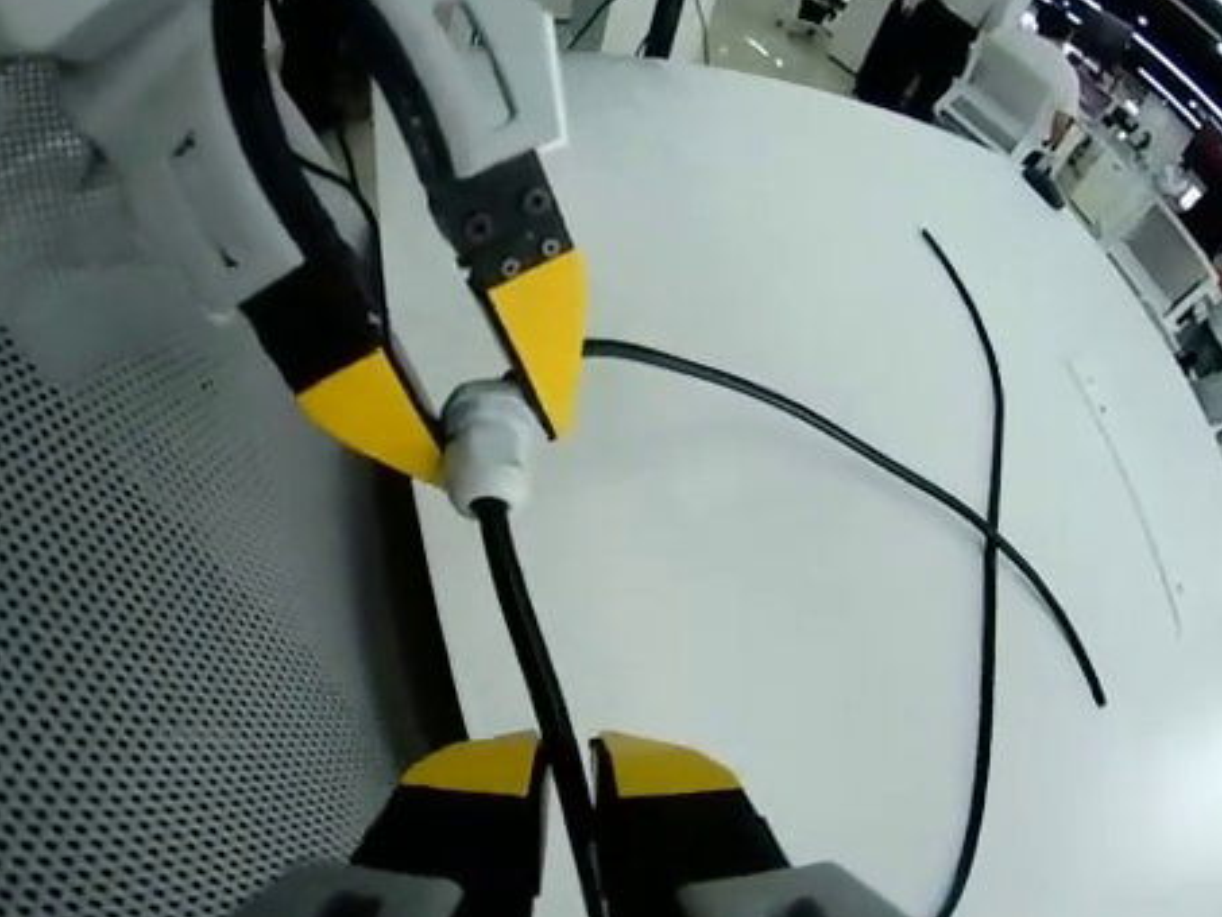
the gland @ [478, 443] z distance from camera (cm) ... 12.2
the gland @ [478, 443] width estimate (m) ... 0.021
